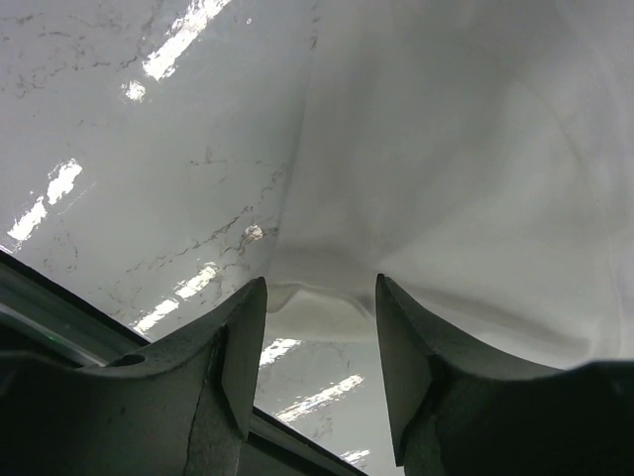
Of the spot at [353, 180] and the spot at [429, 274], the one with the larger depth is the spot at [429, 274].
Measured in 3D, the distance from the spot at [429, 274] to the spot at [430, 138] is 61mm.
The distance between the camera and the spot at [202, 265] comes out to 164mm.
